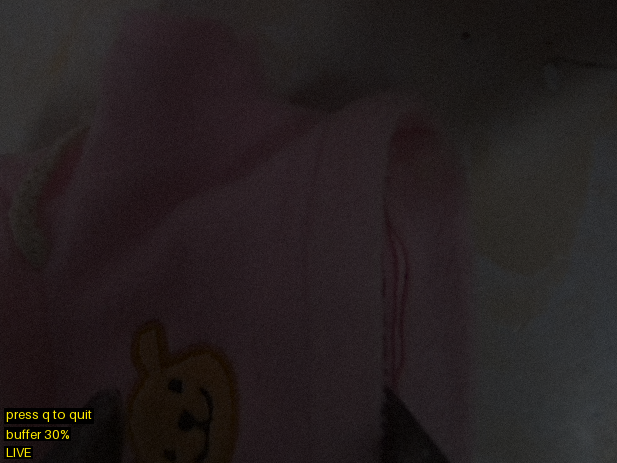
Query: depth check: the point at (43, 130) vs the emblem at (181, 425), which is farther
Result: The point at (43, 130) is the more distant one.
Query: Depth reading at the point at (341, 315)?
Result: That's 3.2 inches.
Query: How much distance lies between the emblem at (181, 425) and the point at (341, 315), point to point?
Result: They're about 1.8 inches apart.
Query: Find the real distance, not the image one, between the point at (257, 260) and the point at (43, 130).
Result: Around 5.3 inches.
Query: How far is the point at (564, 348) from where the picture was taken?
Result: 4.7 inches or so.
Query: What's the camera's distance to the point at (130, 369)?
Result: Close to 4.0 inches.
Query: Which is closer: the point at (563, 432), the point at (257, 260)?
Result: The point at (257, 260) is nearer the lens.
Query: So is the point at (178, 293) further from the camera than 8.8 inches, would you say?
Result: no
